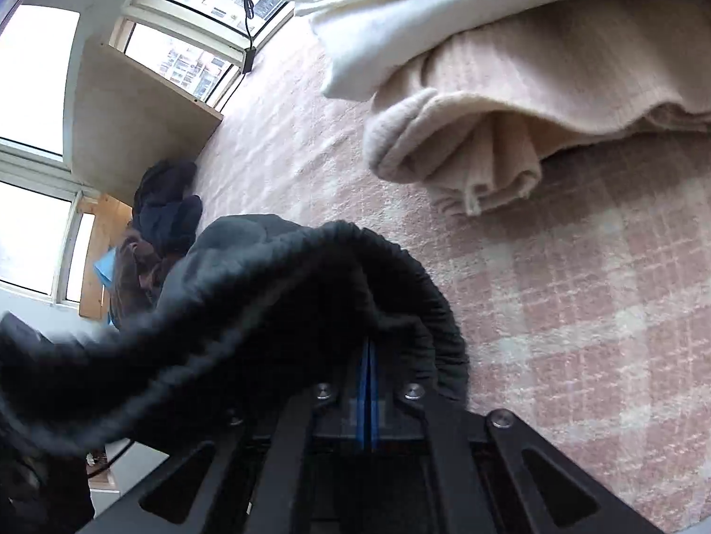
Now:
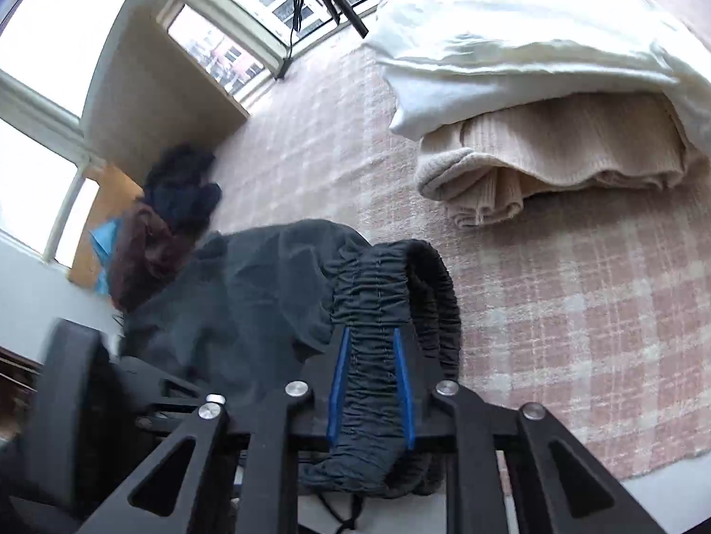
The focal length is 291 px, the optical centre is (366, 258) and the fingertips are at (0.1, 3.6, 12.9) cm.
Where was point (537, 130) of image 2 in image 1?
[545, 52]
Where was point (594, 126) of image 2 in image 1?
[629, 40]
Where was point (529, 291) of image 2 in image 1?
[562, 307]
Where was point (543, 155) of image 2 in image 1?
[561, 87]
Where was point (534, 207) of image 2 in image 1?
[557, 175]
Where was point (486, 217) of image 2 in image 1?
[483, 200]
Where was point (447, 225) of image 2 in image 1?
[433, 213]
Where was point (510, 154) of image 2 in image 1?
[506, 88]
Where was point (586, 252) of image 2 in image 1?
[643, 238]
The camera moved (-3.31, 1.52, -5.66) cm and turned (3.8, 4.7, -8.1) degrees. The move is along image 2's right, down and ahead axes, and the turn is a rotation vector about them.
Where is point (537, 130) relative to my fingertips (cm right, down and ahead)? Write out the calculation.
Match in image 1: (545, 52)
Lens distortion: too large to triangulate
Estimated depth ≈ 13.7 cm
Right of the camera ≈ 10.1 cm
Down from the camera ≈ -7.5 cm
Offset = (right, down, depth) − fingertips = (10.1, -7.5, 13.7) − (0.1, 3.6, 12.9) = (10.0, -11.1, 0.8) cm
Between the fingers? no
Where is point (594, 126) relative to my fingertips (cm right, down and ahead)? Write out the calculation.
Match in image 1: (629, 40)
Lens distortion: too large to triangulate
Estimated depth ≈ 11.8 cm
Right of the camera ≈ 13.5 cm
Down from the camera ≈ -7.8 cm
Offset = (right, down, depth) − fingertips = (13.5, -7.8, 11.8) − (0.1, 3.6, 12.9) = (13.4, -11.4, -1.1) cm
Between the fingers? no
